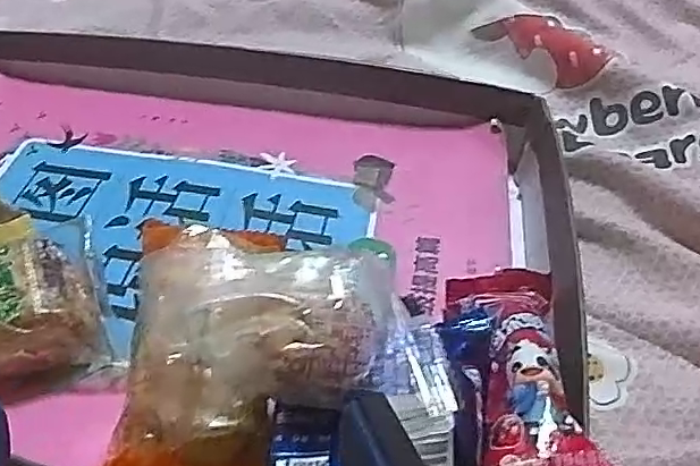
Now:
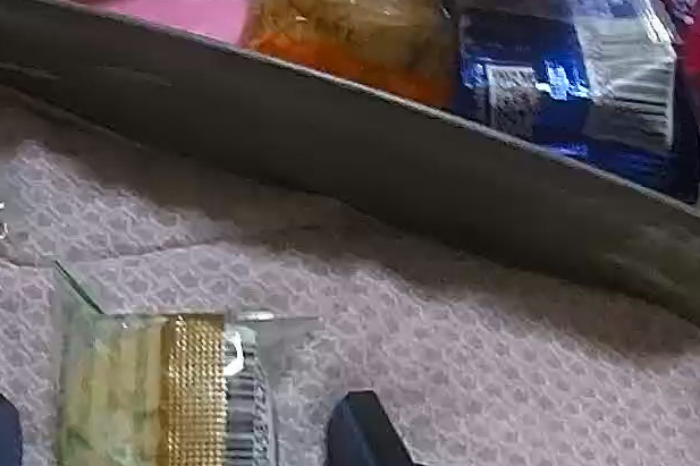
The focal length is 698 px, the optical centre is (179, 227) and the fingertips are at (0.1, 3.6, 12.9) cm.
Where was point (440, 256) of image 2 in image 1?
out of view
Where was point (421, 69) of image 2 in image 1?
[245, 461]
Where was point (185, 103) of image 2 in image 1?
out of view
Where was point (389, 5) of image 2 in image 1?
[215, 418]
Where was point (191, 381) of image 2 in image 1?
out of view
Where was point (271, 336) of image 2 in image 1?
out of view
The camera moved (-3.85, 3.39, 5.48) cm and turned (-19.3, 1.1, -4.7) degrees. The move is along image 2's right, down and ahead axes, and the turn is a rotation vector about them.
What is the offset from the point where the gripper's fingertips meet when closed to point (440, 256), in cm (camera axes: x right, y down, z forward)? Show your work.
Same point in image 1: out of view, so can't triangulate
Depth by eye ≈ 13.5 cm
Right of the camera ≈ 5.3 cm
Down from the camera ≈ 0.6 cm
From the fingertips = (right, down, depth) - fingertips = (5.3, 0.6, 13.5) - (0.1, 3.6, 12.9) = (5.2, -3.0, 0.6) cm
Between the fingers? no
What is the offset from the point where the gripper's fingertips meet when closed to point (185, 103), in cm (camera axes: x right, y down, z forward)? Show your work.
Same point in image 1: out of view, so can't triangulate
Depth by eye ≈ 13.5 cm
Right of the camera = (x - centre x) · depth / focal length = (185 - 179) · 13.5 / 698 = 0.1 cm
Down from the camera = (y - centre y) · depth / focal length = (103 - 227) · 13.5 / 698 = -2.4 cm
From the fingertips = (right, down, depth) - fingertips = (0.1, -2.4, 13.5) - (0.1, 3.6, 12.9) = (0.0, -6.0, 0.6) cm
Between the fingers? no
